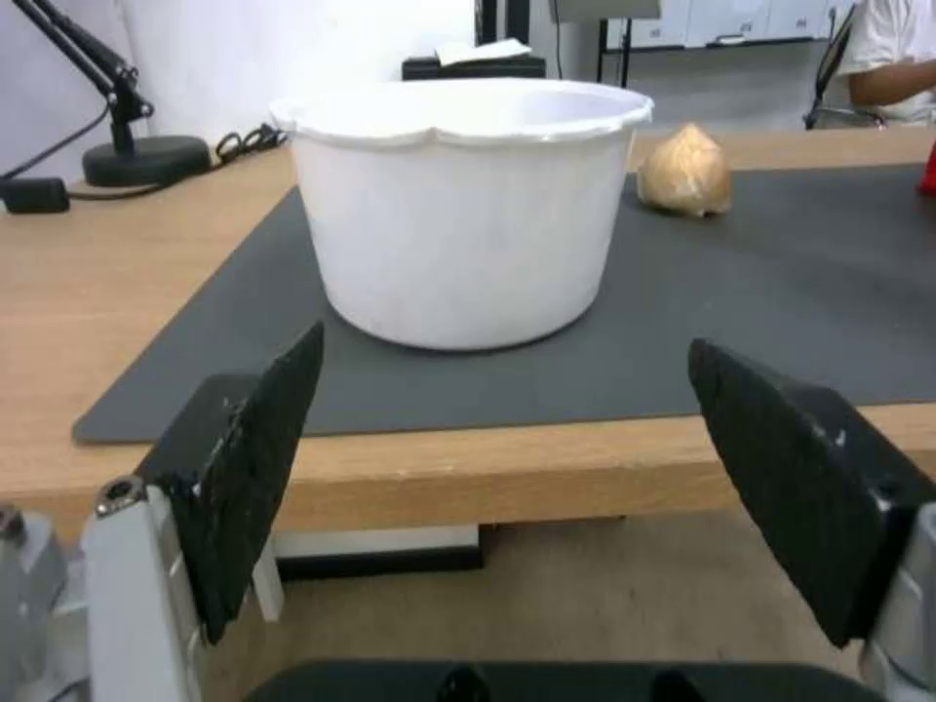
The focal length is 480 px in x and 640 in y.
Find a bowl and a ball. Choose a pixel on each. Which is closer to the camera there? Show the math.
Bowl: at (463, 211), depth ~ 21.6 cm
Ball: at (686, 176), depth ~ 41.6 cm
Compare the depths: 21.6 < 41.6
Closer: bowl
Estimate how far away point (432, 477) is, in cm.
20.0
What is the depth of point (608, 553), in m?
1.13
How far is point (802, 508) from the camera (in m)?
0.09
